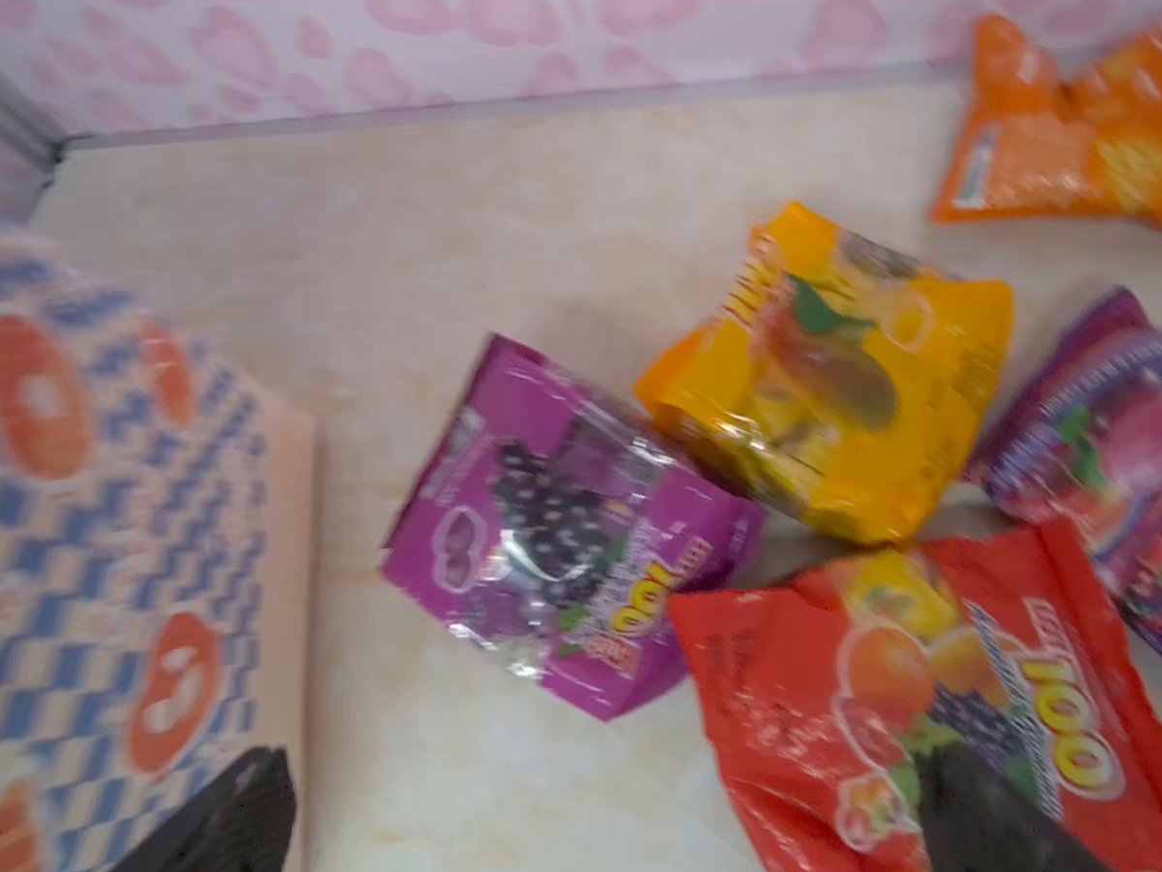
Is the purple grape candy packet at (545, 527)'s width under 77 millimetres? No
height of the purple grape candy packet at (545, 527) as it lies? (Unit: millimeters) 95
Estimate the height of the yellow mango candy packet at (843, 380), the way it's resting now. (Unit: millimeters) 79
